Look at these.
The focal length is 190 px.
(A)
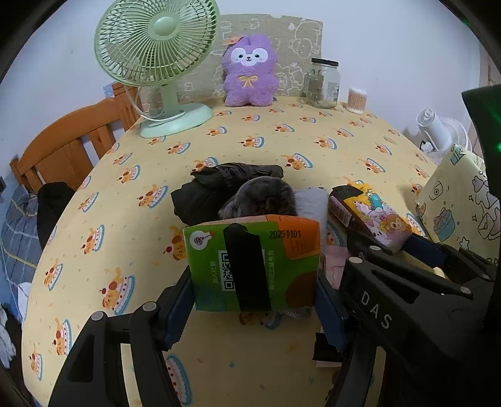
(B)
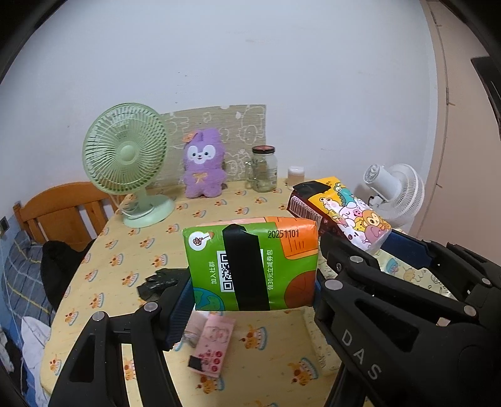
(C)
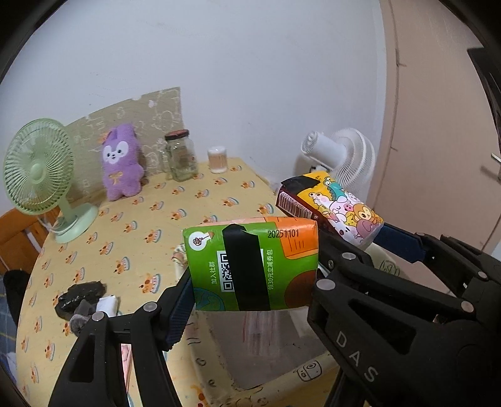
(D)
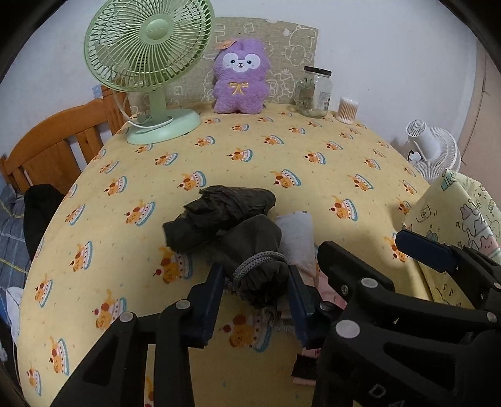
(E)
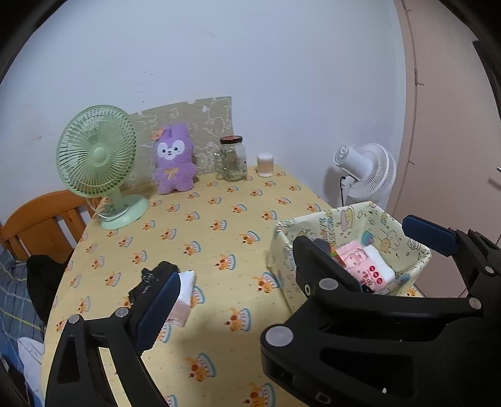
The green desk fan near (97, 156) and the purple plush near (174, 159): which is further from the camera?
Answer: Out of the green desk fan near (97, 156) and the purple plush near (174, 159), the one further from the camera is the purple plush.
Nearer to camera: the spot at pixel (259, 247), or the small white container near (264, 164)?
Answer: Of the spot at pixel (259, 247) and the small white container near (264, 164), nearest the camera position is the spot at pixel (259, 247).
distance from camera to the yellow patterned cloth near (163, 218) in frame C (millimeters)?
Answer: The estimated depth of the yellow patterned cloth near (163, 218) in frame C from the camera is 386 millimeters.
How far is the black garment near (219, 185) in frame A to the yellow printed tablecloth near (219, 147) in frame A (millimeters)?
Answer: The vector from the black garment near (219, 185) in frame A to the yellow printed tablecloth near (219, 147) in frame A has a length of 156 millimeters.
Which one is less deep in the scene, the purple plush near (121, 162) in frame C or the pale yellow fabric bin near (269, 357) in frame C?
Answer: Depth-wise, of the purple plush near (121, 162) in frame C and the pale yellow fabric bin near (269, 357) in frame C, the nearer is the pale yellow fabric bin.
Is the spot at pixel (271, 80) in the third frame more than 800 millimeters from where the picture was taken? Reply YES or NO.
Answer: NO
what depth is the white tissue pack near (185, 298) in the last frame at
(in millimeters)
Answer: The camera's distance to the white tissue pack near (185, 298) in the last frame comes out to 256 millimeters.
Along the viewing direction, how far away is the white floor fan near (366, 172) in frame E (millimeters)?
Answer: Seen from the camera, the white floor fan near (366, 172) in frame E lies at a depth of 680 millimeters.
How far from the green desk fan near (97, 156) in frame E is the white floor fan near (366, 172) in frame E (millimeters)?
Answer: A string stretched from the white floor fan near (366, 172) in frame E to the green desk fan near (97, 156) in frame E would measure 891 millimeters.
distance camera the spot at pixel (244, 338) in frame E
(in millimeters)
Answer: The spot at pixel (244, 338) in frame E lies at roughly 218 millimeters from the camera.
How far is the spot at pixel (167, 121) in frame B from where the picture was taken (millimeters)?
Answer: The distance between the lens and the spot at pixel (167, 121) in frame B is 547 millimeters.
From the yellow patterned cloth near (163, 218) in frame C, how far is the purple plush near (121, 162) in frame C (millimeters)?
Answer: The yellow patterned cloth near (163, 218) in frame C and the purple plush near (121, 162) in frame C are 239 millimeters apart.
